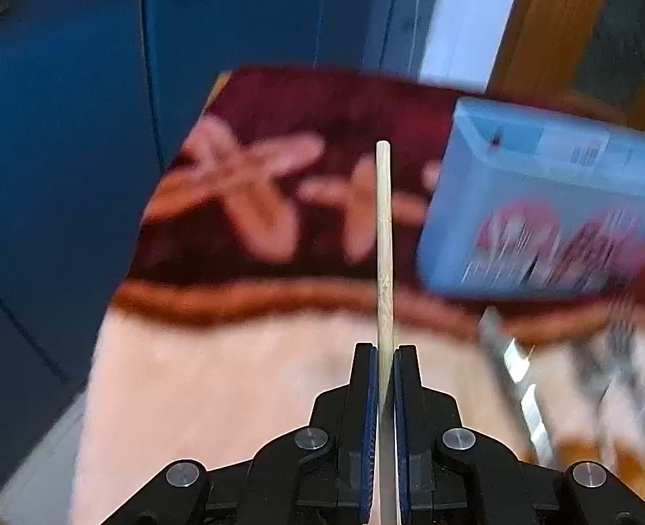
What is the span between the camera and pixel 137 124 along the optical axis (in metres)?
0.618

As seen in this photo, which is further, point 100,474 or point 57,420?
point 57,420

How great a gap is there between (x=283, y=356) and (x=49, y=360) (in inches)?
26.77

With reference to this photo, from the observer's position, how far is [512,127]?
0.779 ft

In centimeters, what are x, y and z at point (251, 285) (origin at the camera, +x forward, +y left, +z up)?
(26.1, 4.5, -1.4)

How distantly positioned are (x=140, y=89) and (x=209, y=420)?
1.871ft

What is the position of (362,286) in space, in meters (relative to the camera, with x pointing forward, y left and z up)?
(0.267, -0.025, -0.015)

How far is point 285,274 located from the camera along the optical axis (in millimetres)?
269

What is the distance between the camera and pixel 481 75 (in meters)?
1.446

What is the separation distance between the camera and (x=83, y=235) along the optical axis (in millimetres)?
627

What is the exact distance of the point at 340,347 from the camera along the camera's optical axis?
234 mm

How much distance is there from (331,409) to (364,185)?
262 millimetres

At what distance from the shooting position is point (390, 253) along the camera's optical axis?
0.471 ft

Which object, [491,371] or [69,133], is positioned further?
[69,133]

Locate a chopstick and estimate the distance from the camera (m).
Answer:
[383, 232], 0.147 m

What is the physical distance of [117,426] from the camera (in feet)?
0.638

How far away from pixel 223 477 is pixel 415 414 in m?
0.041

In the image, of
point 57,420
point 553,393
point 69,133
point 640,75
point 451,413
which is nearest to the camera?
point 451,413
